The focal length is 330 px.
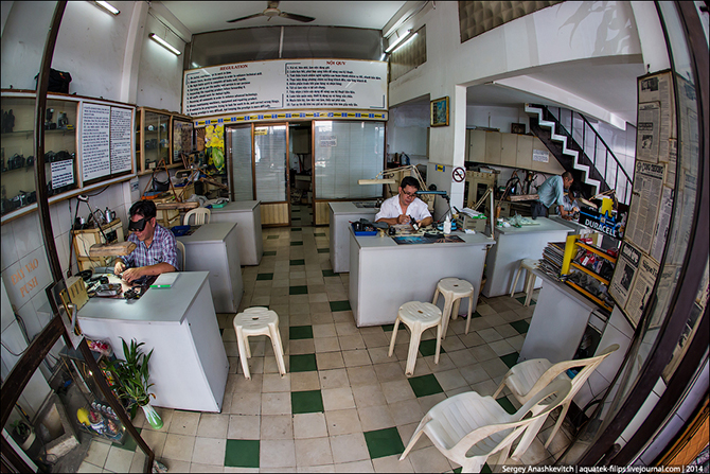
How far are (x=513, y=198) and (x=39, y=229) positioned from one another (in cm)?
443

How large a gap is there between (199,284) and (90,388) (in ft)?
2.79

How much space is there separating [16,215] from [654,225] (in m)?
3.08

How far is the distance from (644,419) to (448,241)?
200cm

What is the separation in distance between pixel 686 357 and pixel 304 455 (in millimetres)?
2134

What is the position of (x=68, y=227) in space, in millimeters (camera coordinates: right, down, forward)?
(-2545, -85, 2898)

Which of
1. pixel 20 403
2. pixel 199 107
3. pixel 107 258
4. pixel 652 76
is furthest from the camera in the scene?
pixel 199 107

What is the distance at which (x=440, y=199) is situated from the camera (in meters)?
4.71

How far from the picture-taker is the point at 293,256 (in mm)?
5355

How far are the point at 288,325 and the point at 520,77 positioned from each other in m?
4.15

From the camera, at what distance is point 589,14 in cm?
217

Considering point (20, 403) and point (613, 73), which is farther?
point (613, 73)

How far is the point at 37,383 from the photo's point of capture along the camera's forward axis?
4.99 feet

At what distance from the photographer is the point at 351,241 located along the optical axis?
3717 millimetres

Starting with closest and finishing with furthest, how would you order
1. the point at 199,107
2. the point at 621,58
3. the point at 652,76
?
the point at 652,76 < the point at 621,58 < the point at 199,107

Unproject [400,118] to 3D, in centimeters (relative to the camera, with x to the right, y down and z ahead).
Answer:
(104, -274, 754)

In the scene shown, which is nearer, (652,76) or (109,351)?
(652,76)

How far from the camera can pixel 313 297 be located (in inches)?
160

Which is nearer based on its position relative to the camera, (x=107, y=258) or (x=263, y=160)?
(x=107, y=258)

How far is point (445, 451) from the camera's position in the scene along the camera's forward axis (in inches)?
67.7

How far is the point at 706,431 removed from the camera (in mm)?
1532

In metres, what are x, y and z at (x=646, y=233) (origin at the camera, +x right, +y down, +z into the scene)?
(1.60, -0.02, 1.79)

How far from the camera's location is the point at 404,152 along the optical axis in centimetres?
775
